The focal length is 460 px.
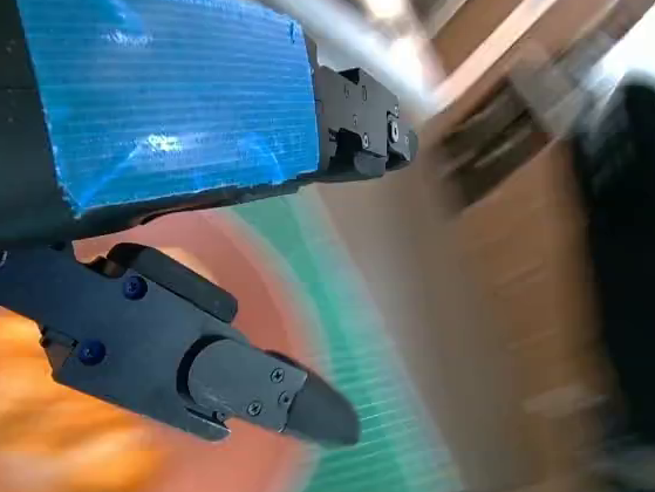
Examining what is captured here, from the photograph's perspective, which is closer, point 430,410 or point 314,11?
point 314,11

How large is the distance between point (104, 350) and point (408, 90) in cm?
117.6

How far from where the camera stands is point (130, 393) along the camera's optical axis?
0.257 feet

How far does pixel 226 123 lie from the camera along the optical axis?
0.219 ft

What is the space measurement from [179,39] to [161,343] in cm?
5.1

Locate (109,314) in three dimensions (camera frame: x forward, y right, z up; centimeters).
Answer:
(7.6, -3.7, -1.2)

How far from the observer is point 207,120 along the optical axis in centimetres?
6.5

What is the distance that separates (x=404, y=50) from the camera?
1340mm

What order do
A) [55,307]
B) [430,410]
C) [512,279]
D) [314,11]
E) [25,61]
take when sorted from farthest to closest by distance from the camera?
[512,279] → [430,410] → [314,11] → [55,307] → [25,61]

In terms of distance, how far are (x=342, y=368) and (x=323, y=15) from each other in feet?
2.779

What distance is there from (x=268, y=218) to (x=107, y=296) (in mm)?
418

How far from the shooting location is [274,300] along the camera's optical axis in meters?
0.277

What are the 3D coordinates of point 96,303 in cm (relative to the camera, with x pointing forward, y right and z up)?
(7.5, -3.8, -1.0)

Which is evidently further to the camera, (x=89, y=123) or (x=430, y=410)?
(x=430, y=410)

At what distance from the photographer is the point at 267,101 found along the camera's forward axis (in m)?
0.072

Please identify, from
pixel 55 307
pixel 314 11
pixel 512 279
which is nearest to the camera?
pixel 55 307

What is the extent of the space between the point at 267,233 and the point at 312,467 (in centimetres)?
23.1

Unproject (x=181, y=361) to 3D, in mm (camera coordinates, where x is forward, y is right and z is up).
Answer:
(85, -27, -21)

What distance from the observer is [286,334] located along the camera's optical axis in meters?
0.269

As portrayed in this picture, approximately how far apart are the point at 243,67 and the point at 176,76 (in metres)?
0.011

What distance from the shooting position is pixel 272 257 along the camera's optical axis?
0.454m

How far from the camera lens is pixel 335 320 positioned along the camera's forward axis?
45.6 centimetres

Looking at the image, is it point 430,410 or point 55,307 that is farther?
point 430,410
